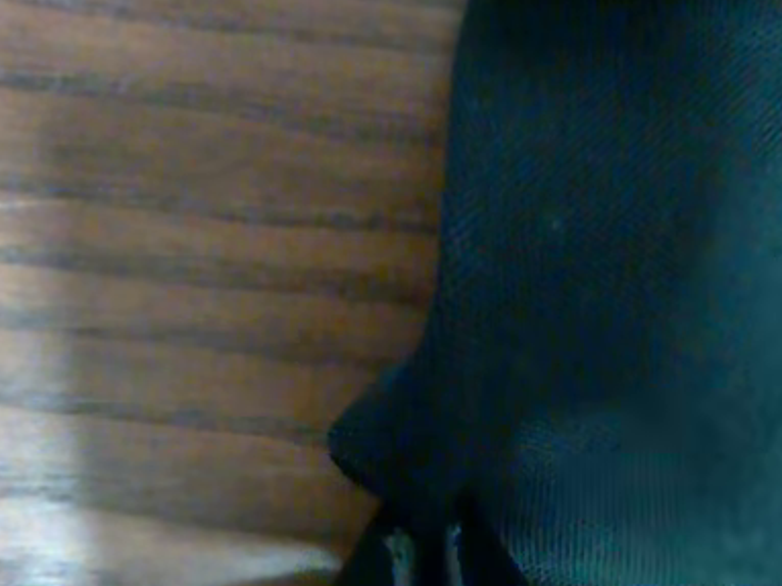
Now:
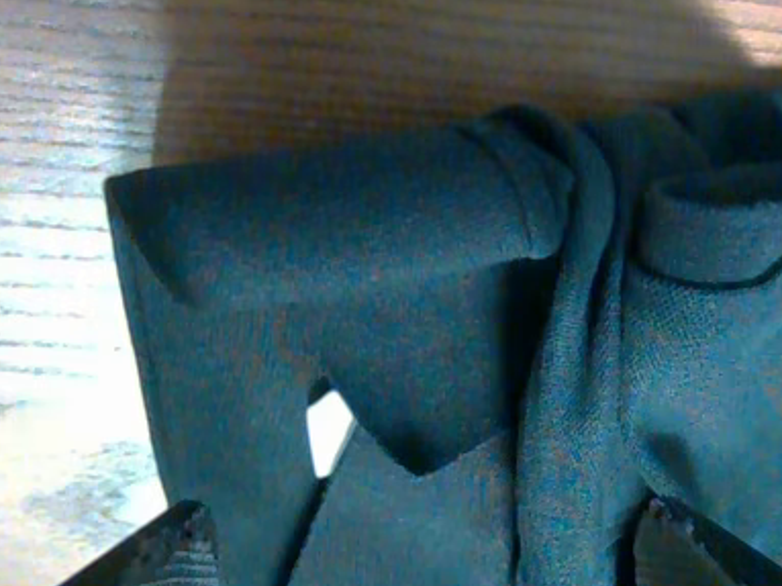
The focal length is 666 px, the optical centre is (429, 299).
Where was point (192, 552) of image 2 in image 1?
on the gripper
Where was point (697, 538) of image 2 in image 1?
on the gripper
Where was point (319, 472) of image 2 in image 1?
out of view
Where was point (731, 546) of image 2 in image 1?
on the gripper
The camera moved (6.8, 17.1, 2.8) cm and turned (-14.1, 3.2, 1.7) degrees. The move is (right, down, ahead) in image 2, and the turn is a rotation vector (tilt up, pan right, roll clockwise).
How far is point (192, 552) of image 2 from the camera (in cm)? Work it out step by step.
In image 1: it moves with the camera, so can't triangulate
Depth by eye ≈ 8.7 cm
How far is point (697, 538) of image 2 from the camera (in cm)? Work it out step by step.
In image 1: it moves with the camera, so can't triangulate
Depth by eye ≈ 7.8 cm
